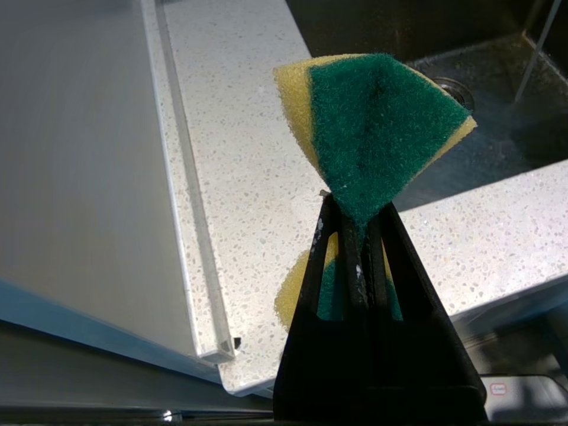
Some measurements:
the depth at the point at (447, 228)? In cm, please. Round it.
32
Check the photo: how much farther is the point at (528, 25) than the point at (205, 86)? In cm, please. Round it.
26
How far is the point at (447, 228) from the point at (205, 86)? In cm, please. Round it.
31
